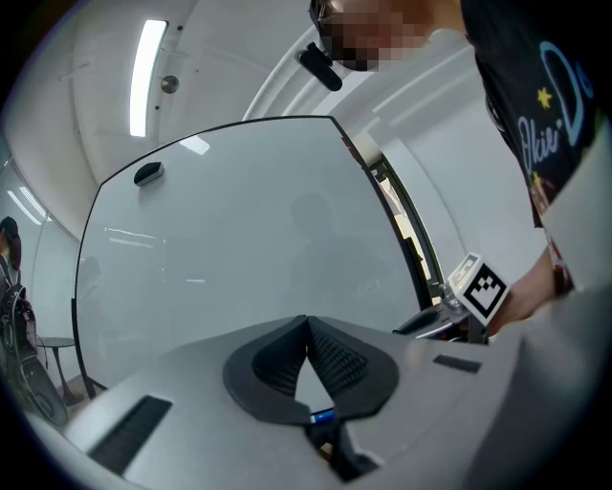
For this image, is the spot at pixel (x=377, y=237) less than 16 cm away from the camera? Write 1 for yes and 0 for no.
0

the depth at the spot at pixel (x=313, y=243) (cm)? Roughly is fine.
31

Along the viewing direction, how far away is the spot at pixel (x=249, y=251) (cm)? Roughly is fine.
29

